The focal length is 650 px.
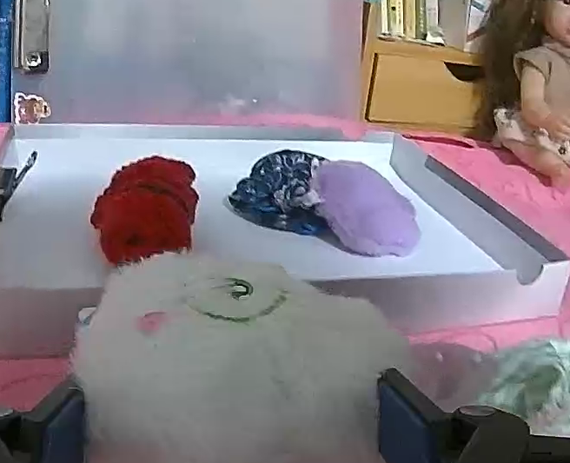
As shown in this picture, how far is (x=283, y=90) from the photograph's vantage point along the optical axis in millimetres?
594

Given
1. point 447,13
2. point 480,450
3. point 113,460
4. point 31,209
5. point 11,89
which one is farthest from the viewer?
point 447,13

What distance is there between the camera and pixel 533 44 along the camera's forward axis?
2.032ft

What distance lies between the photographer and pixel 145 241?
306mm

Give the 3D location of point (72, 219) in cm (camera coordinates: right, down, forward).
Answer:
(-12.5, -0.7, 36.9)

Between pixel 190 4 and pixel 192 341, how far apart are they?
464mm

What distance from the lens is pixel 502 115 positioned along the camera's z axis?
24.78 inches

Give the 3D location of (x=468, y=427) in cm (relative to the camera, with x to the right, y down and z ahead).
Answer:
(3.1, 3.3, 10.2)

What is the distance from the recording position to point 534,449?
92mm

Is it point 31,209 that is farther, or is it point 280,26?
point 280,26

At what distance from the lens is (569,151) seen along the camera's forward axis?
0.62 m

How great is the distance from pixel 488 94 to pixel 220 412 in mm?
613

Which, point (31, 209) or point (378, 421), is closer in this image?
point (378, 421)

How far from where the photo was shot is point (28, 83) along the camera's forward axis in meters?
0.49

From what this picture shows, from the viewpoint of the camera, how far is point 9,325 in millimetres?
244

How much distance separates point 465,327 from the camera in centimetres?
32.1

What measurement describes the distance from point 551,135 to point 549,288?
271mm

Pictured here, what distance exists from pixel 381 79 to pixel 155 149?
10.97 inches

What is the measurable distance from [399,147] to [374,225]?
0.519ft

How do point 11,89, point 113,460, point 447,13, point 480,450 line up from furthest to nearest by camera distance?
1. point 447,13
2. point 11,89
3. point 113,460
4. point 480,450

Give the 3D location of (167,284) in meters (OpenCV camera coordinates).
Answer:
(-0.027, 0.012, 0.146)

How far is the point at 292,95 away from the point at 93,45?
0.616 feet

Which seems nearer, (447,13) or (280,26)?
(280,26)
